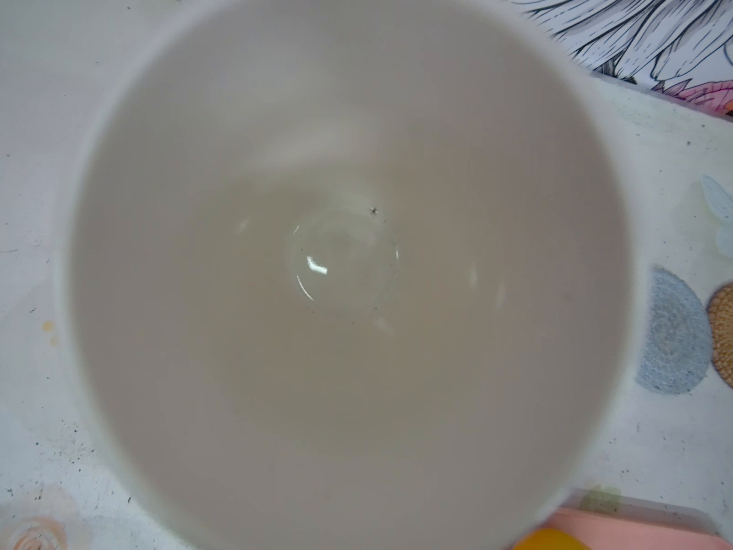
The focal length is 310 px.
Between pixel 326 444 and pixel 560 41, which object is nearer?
pixel 326 444

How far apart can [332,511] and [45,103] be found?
0.344 metres

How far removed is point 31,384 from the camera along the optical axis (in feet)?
0.649

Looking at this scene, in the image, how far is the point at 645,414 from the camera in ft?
1.004

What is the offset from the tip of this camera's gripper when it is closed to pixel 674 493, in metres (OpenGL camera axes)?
(0.274, -0.129, -0.206)

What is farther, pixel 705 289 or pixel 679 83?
pixel 679 83

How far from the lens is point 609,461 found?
0.957 ft

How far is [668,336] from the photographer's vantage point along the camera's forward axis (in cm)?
31.7

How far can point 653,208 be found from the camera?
34.4 centimetres

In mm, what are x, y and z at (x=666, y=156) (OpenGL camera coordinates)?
(318, 119, -358)

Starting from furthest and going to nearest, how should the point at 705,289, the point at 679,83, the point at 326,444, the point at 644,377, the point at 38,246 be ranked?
the point at 679,83
the point at 705,289
the point at 644,377
the point at 38,246
the point at 326,444

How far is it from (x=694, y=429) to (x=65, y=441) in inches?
20.43

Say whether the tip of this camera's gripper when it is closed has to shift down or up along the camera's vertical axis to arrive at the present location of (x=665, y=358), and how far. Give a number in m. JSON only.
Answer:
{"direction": "down", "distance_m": 0.023}

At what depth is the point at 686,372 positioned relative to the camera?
1.036ft

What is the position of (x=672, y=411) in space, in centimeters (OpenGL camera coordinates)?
(27.6, -11.6, -31.3)

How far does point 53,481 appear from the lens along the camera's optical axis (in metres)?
0.195

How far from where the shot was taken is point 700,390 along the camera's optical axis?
324 millimetres

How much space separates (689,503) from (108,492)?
0.470 m

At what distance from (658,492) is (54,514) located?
47.1 cm

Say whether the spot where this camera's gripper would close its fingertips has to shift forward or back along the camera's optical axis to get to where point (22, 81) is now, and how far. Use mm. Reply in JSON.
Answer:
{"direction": "forward", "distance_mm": 124}

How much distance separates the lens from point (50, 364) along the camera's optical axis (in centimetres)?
20.2

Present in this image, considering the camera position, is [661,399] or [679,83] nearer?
[661,399]

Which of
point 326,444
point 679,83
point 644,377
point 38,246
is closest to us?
point 326,444

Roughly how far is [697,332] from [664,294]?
0.044m

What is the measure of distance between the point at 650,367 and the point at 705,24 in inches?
12.12

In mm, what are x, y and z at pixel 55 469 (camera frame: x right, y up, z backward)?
(-212, -124, -196)

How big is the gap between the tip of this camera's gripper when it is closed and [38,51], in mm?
366
